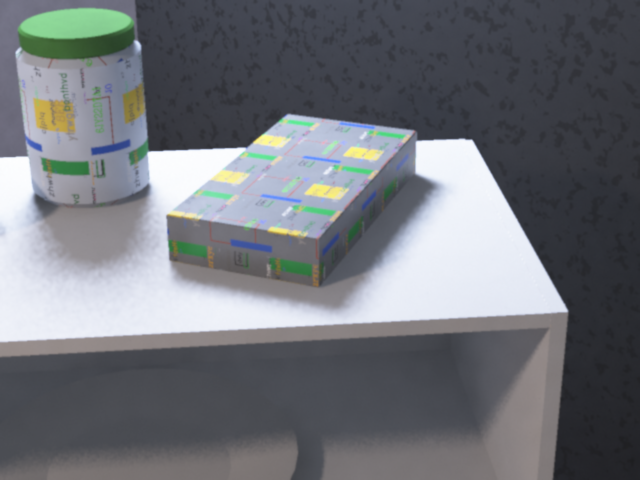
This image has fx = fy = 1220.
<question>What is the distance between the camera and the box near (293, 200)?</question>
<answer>About 81.2 centimeters</answer>
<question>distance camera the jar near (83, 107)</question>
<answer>About 84.8 centimeters</answer>
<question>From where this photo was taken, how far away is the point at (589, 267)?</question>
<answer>About 118.9 centimeters</answer>
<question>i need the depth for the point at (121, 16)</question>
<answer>About 88.0 centimeters</answer>
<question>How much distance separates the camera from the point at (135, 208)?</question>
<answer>About 88.6 centimeters</answer>
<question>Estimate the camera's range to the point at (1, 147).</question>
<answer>About 428.6 centimeters</answer>
